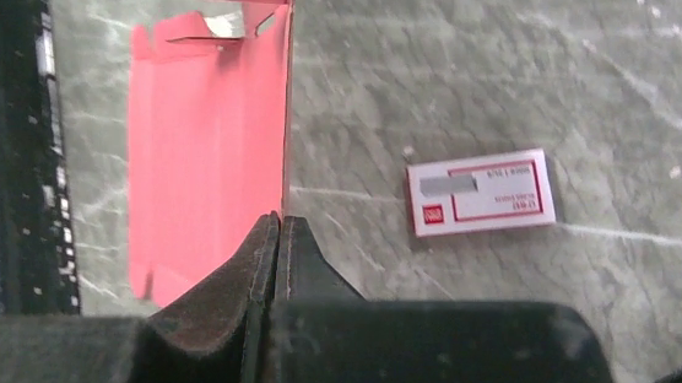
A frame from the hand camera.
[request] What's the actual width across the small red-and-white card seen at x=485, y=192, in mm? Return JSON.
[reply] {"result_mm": 36}
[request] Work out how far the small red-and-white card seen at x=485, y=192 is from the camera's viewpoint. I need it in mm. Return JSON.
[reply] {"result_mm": 269}
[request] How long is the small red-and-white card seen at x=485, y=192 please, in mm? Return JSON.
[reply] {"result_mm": 68}
